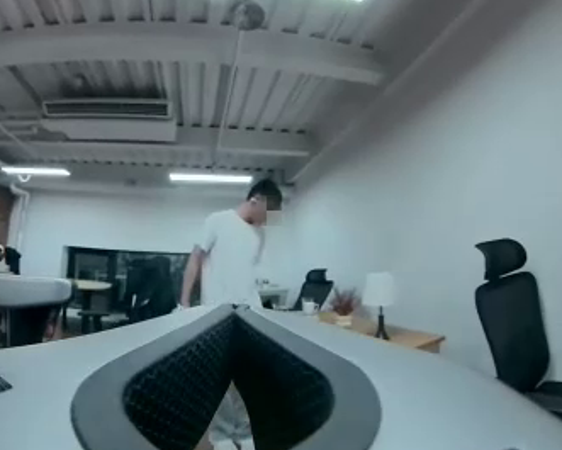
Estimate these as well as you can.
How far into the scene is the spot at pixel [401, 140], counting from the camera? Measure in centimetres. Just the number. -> 345.0
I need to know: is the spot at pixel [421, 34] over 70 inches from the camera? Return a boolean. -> True
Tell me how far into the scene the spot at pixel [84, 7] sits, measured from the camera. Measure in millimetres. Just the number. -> 1794
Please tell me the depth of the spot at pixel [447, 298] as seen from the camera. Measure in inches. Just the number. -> 117.5
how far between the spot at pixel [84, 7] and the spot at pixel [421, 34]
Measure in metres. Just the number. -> 4.181
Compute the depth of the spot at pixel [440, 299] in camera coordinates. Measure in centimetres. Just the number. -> 308.0
